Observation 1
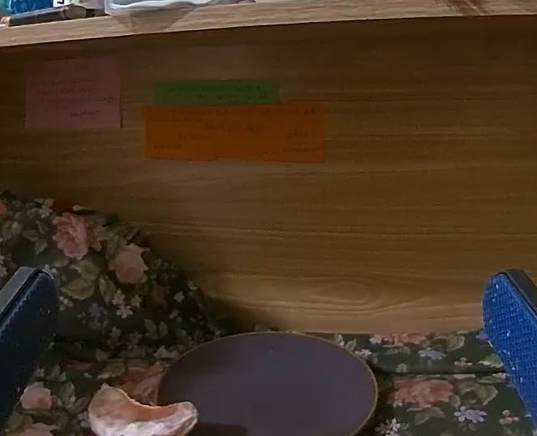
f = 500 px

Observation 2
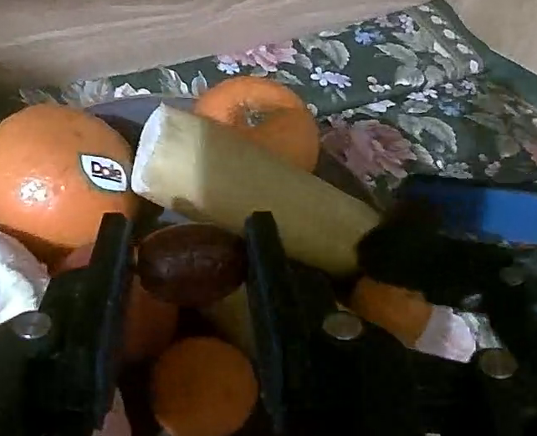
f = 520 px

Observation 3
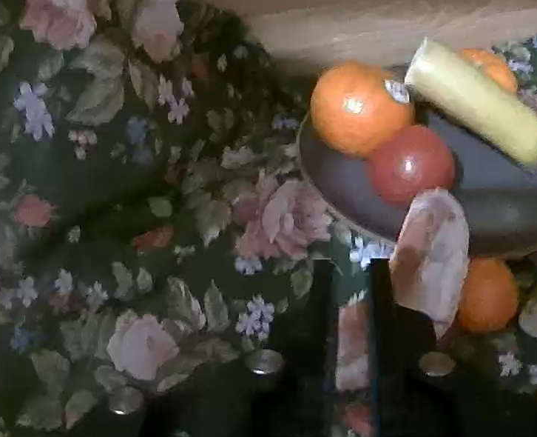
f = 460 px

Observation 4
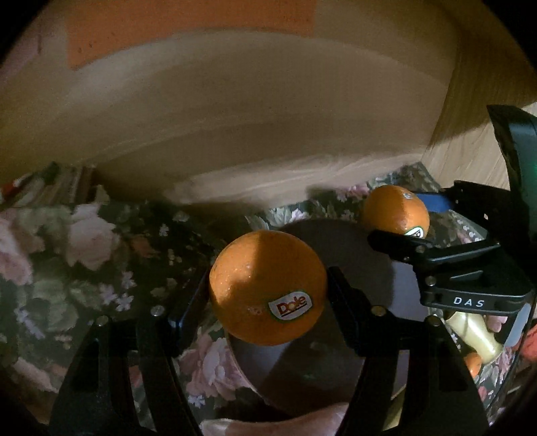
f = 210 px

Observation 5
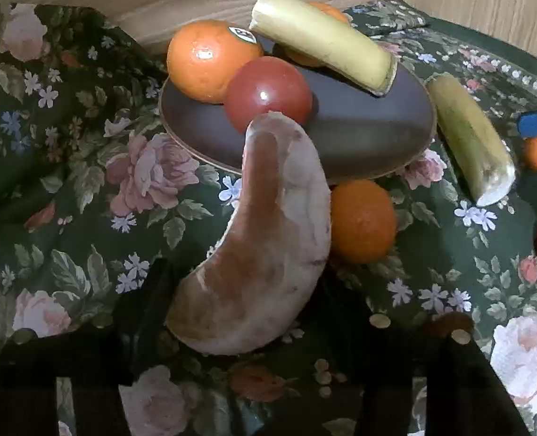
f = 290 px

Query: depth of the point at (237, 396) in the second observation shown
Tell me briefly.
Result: 16.2 centimeters from the camera.
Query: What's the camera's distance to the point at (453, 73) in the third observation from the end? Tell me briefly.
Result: It's about 24.6 centimeters away.
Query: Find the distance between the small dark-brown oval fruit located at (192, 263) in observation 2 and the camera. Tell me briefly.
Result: 11.6 centimeters.
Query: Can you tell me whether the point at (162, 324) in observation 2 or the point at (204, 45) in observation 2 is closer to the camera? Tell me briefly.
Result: Should be the point at (162, 324) in observation 2.
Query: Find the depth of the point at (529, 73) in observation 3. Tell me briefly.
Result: That's 36.3 centimeters.
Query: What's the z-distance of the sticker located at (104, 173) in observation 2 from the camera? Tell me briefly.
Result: Roughly 17.6 centimeters from the viewpoint.
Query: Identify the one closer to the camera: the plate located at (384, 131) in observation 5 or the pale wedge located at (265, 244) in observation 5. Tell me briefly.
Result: I'd say the pale wedge.
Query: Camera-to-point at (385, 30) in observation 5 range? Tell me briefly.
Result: The point at (385, 30) in observation 5 sits about 28.6 centimeters away.
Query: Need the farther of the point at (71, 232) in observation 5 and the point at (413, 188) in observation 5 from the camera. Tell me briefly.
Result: The point at (413, 188) in observation 5 is more distant.
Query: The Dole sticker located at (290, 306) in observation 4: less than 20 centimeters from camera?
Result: Yep
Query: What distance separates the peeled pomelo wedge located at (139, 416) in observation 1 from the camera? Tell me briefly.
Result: Maybe 38.0 centimeters.
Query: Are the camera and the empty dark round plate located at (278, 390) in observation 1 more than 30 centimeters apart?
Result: Yep
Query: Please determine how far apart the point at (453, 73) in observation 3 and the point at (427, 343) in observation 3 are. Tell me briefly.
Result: I'd say 20.7 centimeters.
